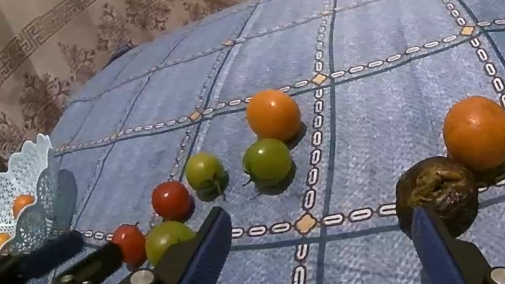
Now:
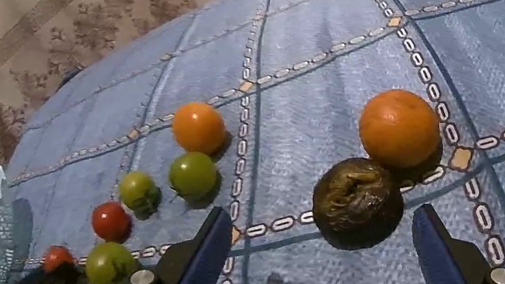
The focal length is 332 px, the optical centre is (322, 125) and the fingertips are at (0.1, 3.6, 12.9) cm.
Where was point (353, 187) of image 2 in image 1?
[440, 184]
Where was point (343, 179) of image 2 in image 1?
[432, 175]
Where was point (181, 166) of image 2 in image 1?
[257, 152]
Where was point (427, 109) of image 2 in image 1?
out of view
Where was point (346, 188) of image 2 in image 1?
[434, 184]
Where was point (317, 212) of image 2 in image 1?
[402, 205]
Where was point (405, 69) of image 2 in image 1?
[479, 77]
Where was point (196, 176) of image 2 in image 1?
[272, 162]
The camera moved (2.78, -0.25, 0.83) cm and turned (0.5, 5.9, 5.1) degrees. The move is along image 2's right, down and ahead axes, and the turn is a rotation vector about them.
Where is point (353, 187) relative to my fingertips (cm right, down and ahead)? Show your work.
Same point in image 1: (440, 184)
Lens distortion: too large to triangulate
Depth ≈ 13.9 cm
Right of the camera = (x - centre x) × depth / focal length = (353 - 322) × 13.9 / 332 = 1.3 cm
Down from the camera = (y - centre y) × depth / focal length = (187 - 125) × 13.9 / 332 = 2.6 cm
From the fingertips = (right, down, depth) - fingertips = (1.3, 2.6, 13.9) - (0.1, 3.6, 12.9) = (1.2, -1.0, 1.0) cm
Between the fingers? maybe
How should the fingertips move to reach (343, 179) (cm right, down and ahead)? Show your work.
Same point in image 1: (432, 175)
Lens distortion: too large to triangulate
Depth ≈ 14.1 cm
Right of the camera = (x - centre x) × depth / focal length = (343 - 322) × 14.1 / 332 = 0.9 cm
Down from the camera = (y - centre y) × depth / focal length = (179 - 125) × 14.1 / 332 = 2.3 cm
From the fingertips = (right, down, depth) - fingertips = (0.9, 2.3, 14.1) - (0.1, 3.6, 12.9) = (0.8, -1.3, 1.2) cm
Between the fingers? maybe
